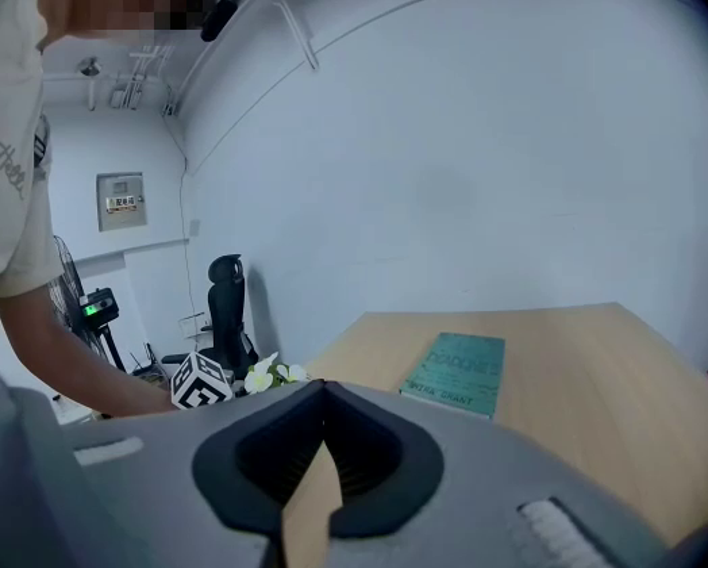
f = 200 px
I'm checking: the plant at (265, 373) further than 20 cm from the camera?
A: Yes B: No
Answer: A
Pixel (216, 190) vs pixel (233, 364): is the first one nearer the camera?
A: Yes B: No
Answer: B
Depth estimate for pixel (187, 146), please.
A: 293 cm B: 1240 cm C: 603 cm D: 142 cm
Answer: D
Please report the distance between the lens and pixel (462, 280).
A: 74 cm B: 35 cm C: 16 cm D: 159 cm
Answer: A
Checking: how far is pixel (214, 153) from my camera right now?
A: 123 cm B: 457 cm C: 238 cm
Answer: A
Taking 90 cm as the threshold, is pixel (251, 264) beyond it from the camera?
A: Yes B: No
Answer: A
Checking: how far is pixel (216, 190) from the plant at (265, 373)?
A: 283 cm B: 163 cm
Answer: B
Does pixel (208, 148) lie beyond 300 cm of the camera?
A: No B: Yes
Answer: A
